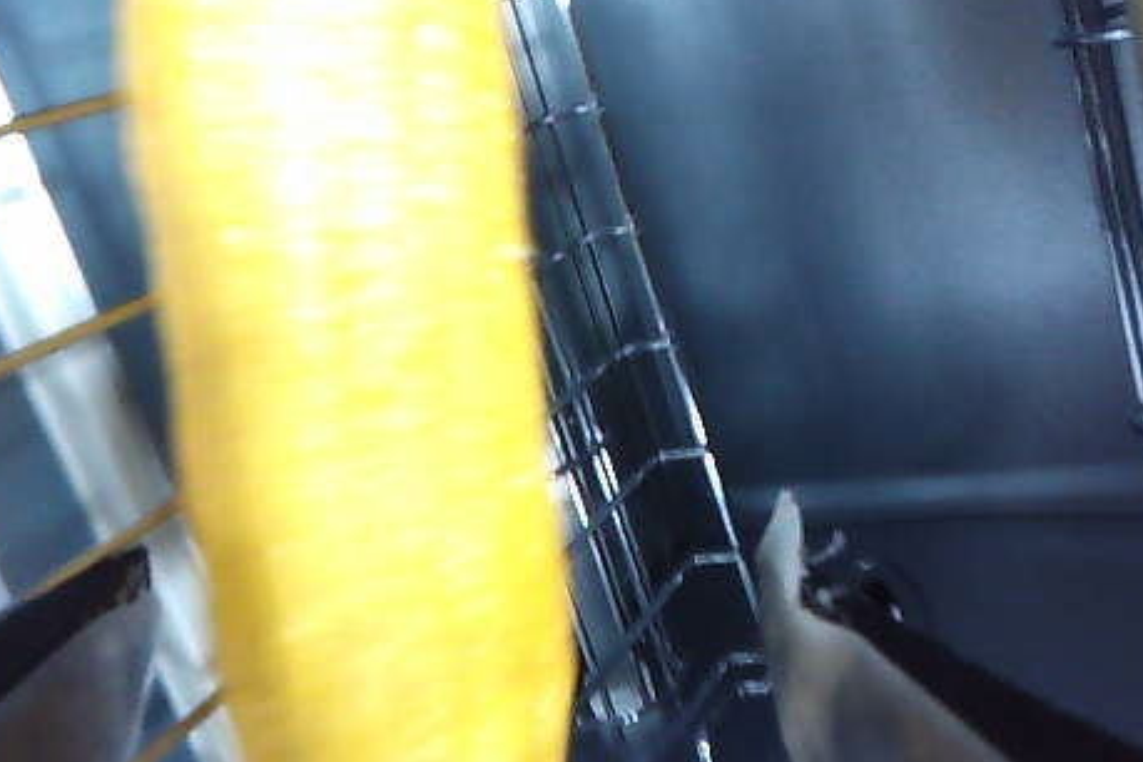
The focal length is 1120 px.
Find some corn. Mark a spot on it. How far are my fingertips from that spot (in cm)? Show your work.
Where the fingertips would meet: pixel (464, 576), depth ~ 13.4 cm
Corn: pixel (349, 442), depth ~ 11.7 cm
Ahead = object depth - fingertip depth = 11.7 - 13.4 = -1.7 cm
Right of the fingertips ~ -1.2 cm
Down from the fingertips ~ -1.7 cm
Straight-line distance = sqrt(ahead**2 + right**2 + down**2) = sqrt((-1.7)**2 + (-1.2)**2 + (-1.7)**2) = 2.7 cm
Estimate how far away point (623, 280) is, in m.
0.288
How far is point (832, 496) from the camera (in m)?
0.309
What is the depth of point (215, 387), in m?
0.119
